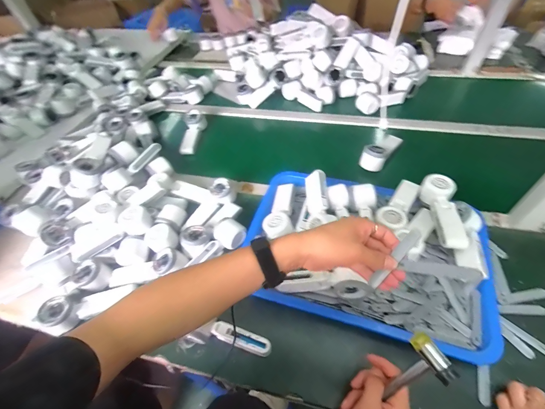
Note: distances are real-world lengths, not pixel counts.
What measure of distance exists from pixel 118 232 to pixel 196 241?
0.20 meters

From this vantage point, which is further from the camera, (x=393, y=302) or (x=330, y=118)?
(x=330, y=118)

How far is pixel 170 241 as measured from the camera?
0.62 m

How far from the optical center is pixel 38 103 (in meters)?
1.20

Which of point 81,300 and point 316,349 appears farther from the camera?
point 81,300

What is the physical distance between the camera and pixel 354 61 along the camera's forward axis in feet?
3.15

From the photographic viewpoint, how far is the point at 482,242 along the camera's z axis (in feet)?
1.69

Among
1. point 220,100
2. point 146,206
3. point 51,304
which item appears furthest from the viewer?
point 220,100

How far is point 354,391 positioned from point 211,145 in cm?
100.8

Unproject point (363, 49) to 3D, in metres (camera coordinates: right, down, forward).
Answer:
(0.319, -0.540, 0.931)

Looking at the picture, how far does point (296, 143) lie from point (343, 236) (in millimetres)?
1127

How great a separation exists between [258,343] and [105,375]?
0.23m

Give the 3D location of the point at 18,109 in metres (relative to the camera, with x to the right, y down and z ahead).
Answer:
(-1.076, -0.403, 1.158)

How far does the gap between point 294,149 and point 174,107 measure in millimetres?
619

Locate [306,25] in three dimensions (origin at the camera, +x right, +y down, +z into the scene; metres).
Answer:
(0.131, -0.678, 1.017)

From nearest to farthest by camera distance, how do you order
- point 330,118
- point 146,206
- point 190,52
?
point 146,206 → point 330,118 → point 190,52

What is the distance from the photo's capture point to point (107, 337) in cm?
28.8

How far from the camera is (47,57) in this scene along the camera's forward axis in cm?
134.8

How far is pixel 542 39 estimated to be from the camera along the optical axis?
42.32 inches

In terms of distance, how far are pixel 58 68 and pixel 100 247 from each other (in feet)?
4.07

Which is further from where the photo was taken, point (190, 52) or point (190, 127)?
point (190, 52)

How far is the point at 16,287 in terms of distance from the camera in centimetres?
59.6

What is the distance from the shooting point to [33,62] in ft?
4.52
